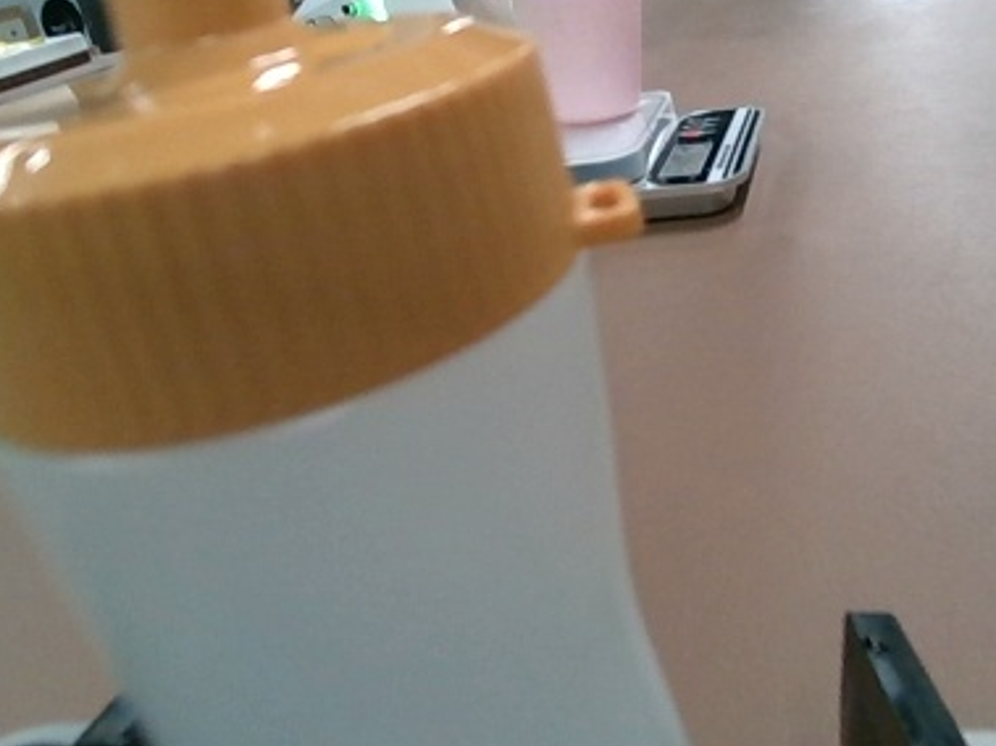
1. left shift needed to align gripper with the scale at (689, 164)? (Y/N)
N
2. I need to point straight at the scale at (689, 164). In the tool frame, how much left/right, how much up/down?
4.8 cm right and 6.8 cm up
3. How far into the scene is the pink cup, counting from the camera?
approximately 53.2 cm
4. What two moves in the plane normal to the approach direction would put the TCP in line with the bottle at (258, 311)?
1.3 cm left and 6.8 cm up
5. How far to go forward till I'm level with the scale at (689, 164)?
approximately 36.6 cm
